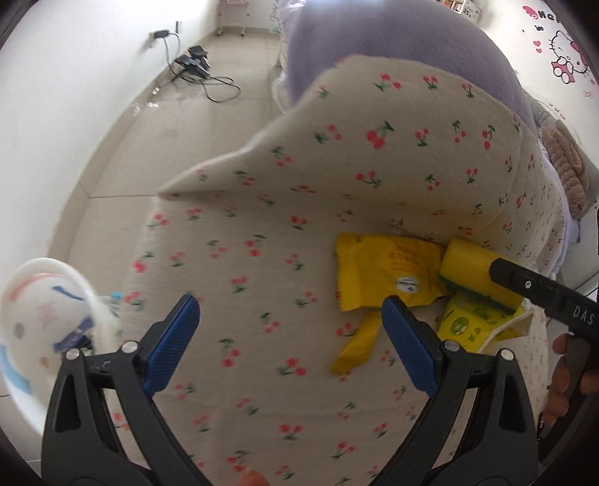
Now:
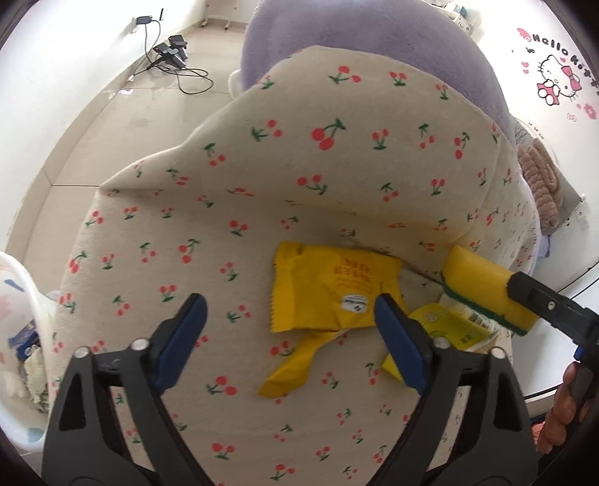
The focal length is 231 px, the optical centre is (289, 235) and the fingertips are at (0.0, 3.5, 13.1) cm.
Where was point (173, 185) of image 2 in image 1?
[237, 186]
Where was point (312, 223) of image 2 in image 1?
[364, 215]
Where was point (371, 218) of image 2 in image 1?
[417, 208]
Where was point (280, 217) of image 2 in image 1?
[336, 211]
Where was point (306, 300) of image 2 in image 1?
[368, 282]
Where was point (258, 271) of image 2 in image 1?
[321, 260]
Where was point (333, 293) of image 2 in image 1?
[389, 276]
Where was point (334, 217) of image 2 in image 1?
[384, 208]
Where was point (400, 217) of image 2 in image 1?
[442, 204]
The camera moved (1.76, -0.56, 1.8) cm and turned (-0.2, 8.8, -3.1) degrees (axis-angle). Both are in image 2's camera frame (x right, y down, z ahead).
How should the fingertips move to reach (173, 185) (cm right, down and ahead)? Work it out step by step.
Match in image 1: (237, 186)
Lens distortion: too large to triangulate
Depth ≈ 13.7 cm
Right of the camera ≈ -7.7 cm
Down from the camera ≈ -3.3 cm
Offset = (right, down, depth) - fingertips = (-7.7, -3.3, 13.7) - (0.0, 3.5, 13.1) = (-7.7, -6.8, 0.6) cm
Between the fingers? no
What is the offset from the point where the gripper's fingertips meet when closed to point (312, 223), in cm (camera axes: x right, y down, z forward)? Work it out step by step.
Match in image 1: (364, 215)
Lens distortion: too large to triangulate
Depth ≈ 17.4 cm
Right of the camera = (x - centre x) * depth / focal length = (312 - 289) * 17.4 / 231 = 1.7 cm
Down from the camera = (y - centre y) * depth / focal length = (223 - 235) * 17.4 / 231 = -0.9 cm
Offset = (right, down, depth) - fingertips = (1.7, -0.9, 17.4) - (0.0, 3.5, 13.1) = (1.7, -4.4, 4.3) cm
Between the fingers? no
